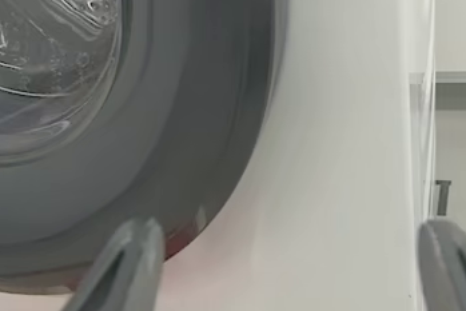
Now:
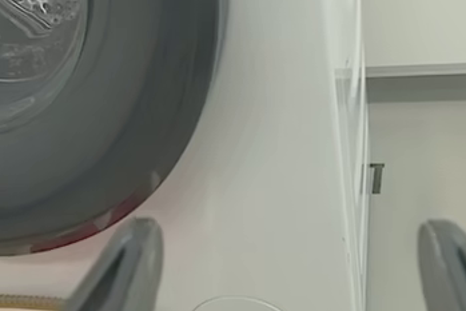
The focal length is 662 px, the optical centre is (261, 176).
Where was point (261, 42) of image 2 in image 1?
[324, 71]
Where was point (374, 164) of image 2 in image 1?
[439, 182]
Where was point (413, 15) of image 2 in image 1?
out of view
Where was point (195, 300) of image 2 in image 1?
out of view
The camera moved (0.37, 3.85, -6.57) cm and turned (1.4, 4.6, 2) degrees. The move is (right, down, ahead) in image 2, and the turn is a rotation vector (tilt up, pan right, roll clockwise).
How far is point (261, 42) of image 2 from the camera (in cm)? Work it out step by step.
Same point in image 1: (324, 71)
Lens distortion: small
With the camera's turn undone = (324, 71) rotated by (-1.4, -4.6, -2) degrees = (267, 87)
Disparity in y = 87 - 42 = 45 px
Pixels from centre = 87 - 176 = -89 px
Depth = (focal length × move down - pixels from centre × move ahead) / disparity = (662 × 3.85 - (-89) × (-6.57)) / 45 = (2548.7 - 584.73) / 45 = 1963.97 / 45 = 43.6 cm
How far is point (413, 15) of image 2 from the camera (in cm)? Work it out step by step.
Same point in image 1: out of view, so can't triangulate
Estimated depth ≈ 102.7 cm
